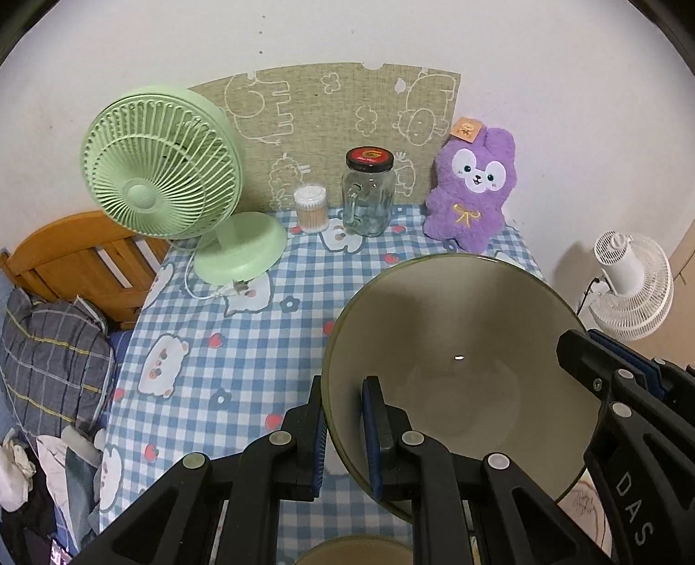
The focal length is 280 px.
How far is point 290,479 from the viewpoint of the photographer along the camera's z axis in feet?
0.196

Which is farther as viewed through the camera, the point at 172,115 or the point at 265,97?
the point at 265,97

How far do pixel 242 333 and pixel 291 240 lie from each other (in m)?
0.187

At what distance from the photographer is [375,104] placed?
383mm

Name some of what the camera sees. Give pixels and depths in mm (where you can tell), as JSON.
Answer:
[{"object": "checked tablecloth", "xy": [249, 339], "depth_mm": 356}, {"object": "glass jar", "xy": [368, 196]}, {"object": "big bowl", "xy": [454, 357], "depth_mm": 147}, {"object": "purple plush rabbit", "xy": [471, 192], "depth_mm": 395}, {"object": "green fan", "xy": [161, 164], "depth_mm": 211}]

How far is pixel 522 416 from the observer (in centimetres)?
11.7

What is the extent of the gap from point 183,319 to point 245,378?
152 millimetres

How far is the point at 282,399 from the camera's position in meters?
0.303

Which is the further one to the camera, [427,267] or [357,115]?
[357,115]

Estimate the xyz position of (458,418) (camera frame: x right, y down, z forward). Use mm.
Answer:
(61, 72, 131)

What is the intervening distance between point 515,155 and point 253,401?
59.9 centimetres

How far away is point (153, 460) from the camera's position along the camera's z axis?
0.238 metres

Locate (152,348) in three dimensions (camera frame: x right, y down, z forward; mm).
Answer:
(-294, 92, 342)

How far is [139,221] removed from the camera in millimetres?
261

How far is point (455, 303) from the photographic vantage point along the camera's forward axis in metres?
0.142

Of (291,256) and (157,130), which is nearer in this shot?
(157,130)

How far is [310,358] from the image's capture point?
338 millimetres

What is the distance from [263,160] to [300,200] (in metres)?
0.109
